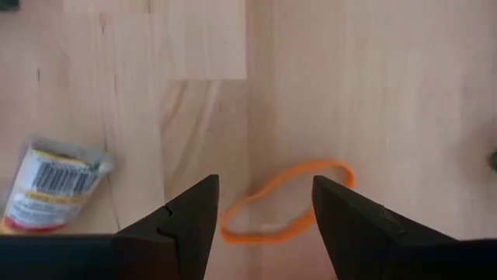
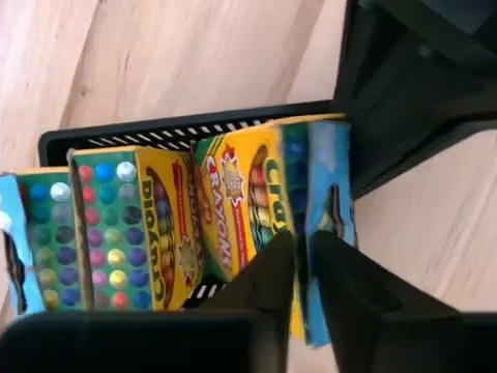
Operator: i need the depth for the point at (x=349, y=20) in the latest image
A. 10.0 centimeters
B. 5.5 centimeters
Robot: A. 10.0 centimeters
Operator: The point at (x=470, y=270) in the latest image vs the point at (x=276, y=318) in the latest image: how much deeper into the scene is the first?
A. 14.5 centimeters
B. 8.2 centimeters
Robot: A. 14.5 centimeters
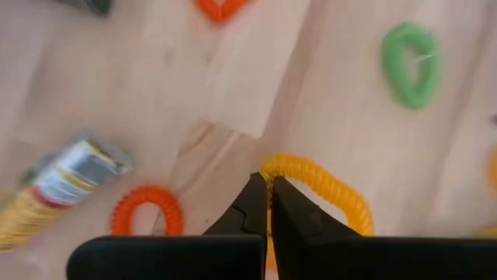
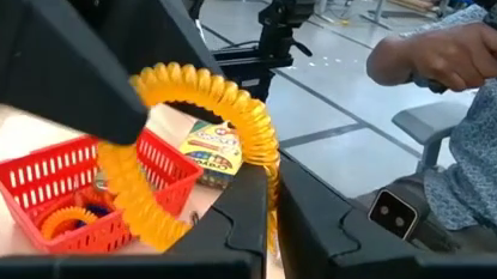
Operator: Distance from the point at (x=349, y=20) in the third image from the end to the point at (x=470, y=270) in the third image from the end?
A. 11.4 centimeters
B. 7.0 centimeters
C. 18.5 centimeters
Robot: C. 18.5 centimeters
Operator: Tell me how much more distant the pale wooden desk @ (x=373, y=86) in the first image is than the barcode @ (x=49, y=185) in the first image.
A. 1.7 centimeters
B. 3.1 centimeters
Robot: B. 3.1 centimeters
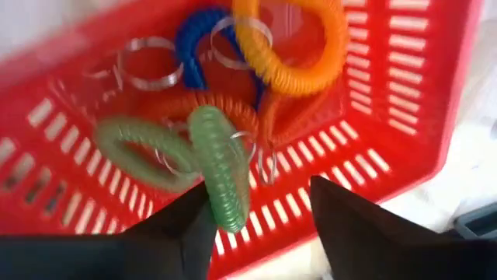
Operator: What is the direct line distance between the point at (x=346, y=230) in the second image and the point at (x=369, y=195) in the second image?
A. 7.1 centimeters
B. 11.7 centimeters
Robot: B. 11.7 centimeters
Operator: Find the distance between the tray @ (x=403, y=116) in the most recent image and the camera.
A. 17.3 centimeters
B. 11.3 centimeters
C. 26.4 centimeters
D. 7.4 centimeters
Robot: B. 11.3 centimeters
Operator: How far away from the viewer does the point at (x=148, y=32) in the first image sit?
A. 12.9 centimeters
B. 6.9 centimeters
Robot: A. 12.9 centimeters
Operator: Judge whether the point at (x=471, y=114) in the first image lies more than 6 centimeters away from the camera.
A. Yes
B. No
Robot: A. Yes
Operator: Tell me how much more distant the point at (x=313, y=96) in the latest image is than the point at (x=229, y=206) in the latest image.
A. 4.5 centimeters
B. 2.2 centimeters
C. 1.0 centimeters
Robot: A. 4.5 centimeters
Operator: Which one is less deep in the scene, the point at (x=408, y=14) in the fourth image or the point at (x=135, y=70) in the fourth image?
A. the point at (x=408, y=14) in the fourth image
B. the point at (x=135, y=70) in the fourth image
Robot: B. the point at (x=135, y=70) in the fourth image
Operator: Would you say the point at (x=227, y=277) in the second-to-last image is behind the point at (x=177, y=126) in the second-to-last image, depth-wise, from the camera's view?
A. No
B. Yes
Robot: A. No
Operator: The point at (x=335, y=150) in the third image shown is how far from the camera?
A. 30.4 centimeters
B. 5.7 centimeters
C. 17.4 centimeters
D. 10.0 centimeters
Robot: C. 17.4 centimeters
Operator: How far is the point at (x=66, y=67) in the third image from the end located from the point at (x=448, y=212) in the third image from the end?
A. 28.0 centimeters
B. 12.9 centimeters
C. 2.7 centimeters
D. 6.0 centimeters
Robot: A. 28.0 centimeters
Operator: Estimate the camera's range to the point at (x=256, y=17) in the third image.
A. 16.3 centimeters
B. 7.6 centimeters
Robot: A. 16.3 centimeters
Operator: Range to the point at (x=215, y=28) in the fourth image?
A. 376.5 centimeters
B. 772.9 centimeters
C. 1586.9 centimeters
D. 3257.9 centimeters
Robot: A. 376.5 centimeters
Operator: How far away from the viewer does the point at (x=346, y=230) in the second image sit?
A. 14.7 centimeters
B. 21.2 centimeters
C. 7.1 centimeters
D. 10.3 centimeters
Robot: D. 10.3 centimeters
